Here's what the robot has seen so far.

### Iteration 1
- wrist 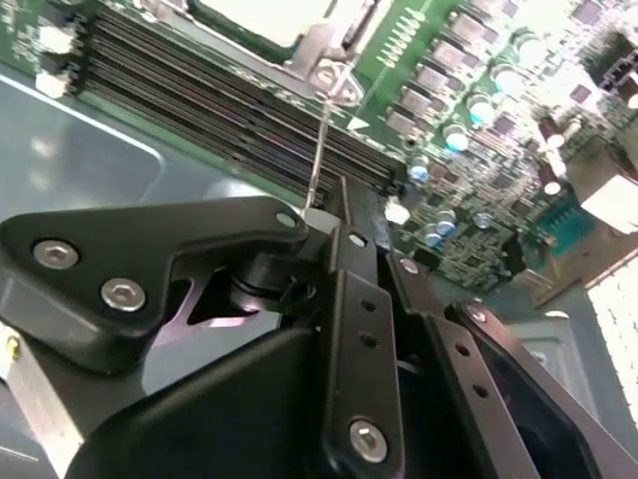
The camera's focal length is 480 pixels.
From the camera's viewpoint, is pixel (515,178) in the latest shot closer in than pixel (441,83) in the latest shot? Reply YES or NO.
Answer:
NO
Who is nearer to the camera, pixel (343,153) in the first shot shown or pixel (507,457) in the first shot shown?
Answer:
pixel (507,457) in the first shot shown

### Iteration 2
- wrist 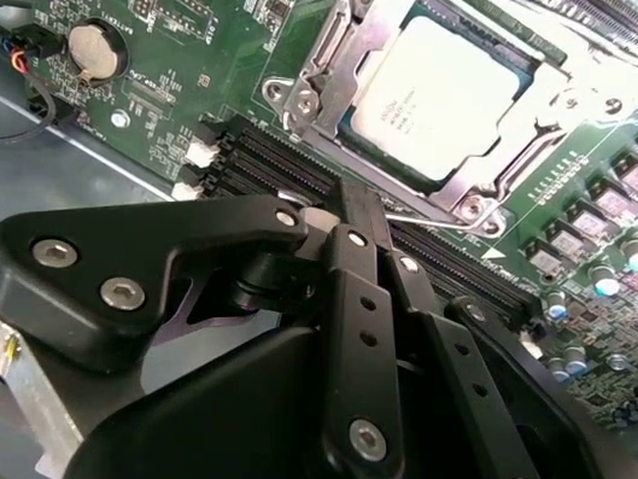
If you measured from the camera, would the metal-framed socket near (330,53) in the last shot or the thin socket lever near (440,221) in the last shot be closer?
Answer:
metal-framed socket
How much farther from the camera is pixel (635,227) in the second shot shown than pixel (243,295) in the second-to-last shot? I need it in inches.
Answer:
2.3
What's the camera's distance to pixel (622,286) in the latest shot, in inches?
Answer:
7.1
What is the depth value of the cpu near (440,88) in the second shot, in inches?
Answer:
5.8
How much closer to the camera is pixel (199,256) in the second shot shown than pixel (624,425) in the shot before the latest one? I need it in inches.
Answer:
2.3
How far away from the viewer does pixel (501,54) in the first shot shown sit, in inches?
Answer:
6.7
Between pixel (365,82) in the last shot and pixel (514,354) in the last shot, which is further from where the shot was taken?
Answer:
pixel (365,82) in the last shot
